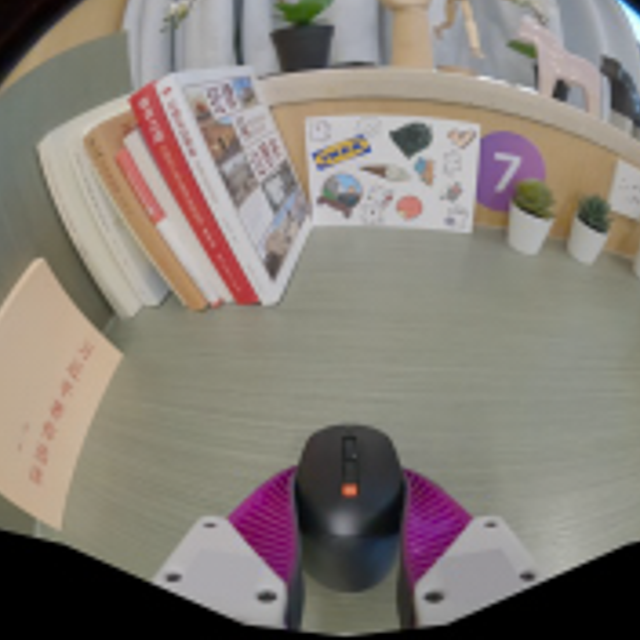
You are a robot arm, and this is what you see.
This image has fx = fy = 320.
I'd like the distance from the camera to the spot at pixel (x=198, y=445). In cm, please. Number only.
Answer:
22.4
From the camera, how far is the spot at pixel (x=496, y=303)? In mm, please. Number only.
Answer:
287
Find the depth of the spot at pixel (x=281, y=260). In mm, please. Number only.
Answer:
329
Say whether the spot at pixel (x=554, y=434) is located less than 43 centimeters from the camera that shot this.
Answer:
yes
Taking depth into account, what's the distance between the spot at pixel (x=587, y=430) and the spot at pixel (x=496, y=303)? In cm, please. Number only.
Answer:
15.7
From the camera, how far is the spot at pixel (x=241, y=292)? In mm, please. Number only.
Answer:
313
